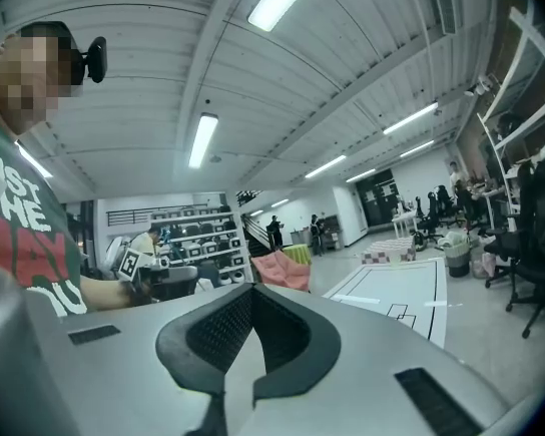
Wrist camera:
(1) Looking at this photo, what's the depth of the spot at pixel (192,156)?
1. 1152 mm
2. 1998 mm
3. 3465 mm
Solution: 2
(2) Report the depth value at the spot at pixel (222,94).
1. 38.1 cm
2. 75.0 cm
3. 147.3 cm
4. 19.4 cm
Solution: 3
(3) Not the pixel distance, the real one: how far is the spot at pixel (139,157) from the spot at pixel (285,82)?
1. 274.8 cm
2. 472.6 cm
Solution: 1
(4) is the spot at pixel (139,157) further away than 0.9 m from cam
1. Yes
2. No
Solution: 1
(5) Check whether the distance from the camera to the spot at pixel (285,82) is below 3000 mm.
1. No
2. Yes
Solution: 2
